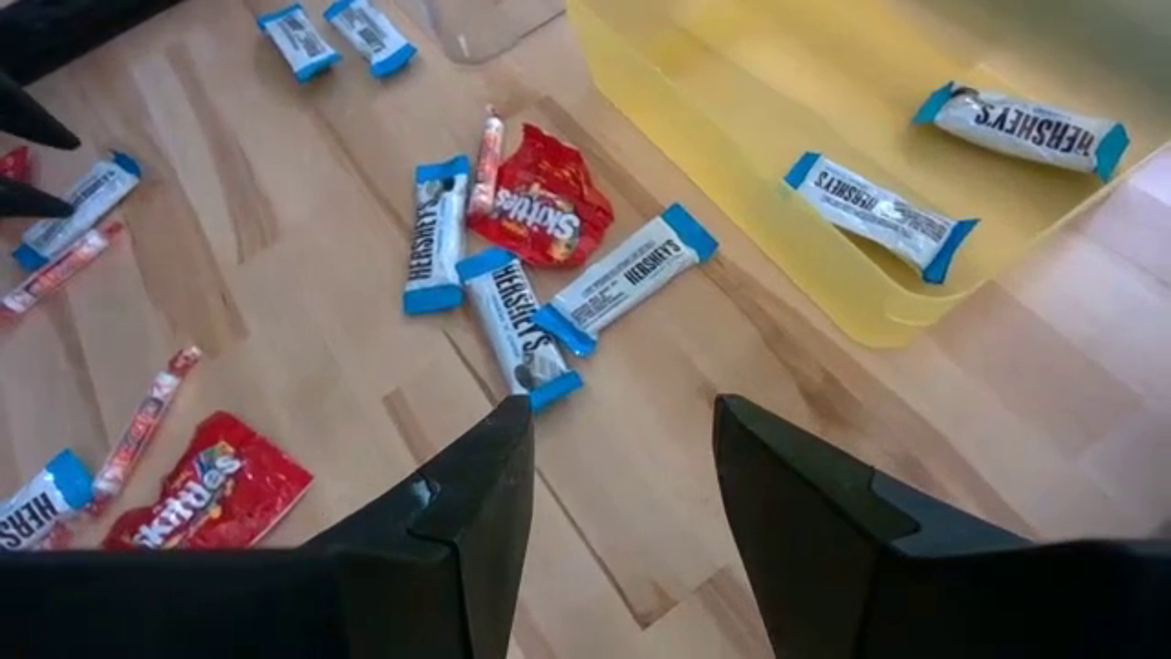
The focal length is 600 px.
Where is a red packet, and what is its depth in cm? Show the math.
Pixel: (546, 220)
Edges: (517, 254), (581, 154)
Size in the image = √((581 - 517)² + (254 - 154)²) = 119 px
Physical size ≈ 6.6 cm
Distance = focal length · physical size / size in the image = 600 · 6.6 / 119 = 33.3 cm
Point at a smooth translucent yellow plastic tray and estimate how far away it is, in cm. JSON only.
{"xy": [754, 81], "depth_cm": 34.3}
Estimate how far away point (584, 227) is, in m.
0.310
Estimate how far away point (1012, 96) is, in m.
0.310
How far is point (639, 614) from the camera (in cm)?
23.5
